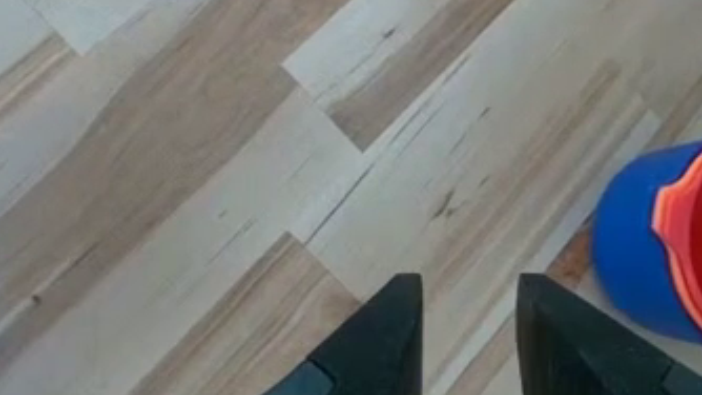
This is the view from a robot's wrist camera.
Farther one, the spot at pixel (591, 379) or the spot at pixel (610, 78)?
The spot at pixel (610, 78).
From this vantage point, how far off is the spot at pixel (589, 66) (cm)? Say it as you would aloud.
Twenty-nine centimetres.
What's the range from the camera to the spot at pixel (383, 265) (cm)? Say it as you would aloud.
Twenty-six centimetres.
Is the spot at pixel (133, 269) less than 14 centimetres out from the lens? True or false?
False.
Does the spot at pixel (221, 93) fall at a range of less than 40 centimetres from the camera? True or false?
True.
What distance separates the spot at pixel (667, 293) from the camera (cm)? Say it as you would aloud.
Twenty-four centimetres.
